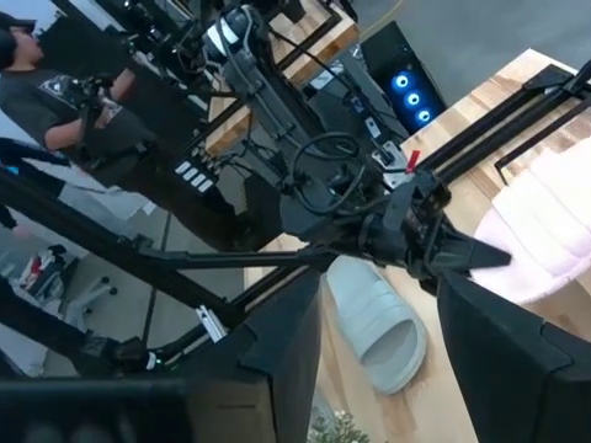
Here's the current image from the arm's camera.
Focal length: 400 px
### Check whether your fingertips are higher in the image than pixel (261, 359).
yes

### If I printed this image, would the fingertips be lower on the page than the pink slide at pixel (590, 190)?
yes

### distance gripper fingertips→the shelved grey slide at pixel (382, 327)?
447 millimetres

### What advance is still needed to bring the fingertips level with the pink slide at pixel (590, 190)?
221 millimetres

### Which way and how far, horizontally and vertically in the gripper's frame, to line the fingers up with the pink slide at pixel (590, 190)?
186 millimetres right, 38 millimetres down

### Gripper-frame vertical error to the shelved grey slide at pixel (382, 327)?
270 millimetres down

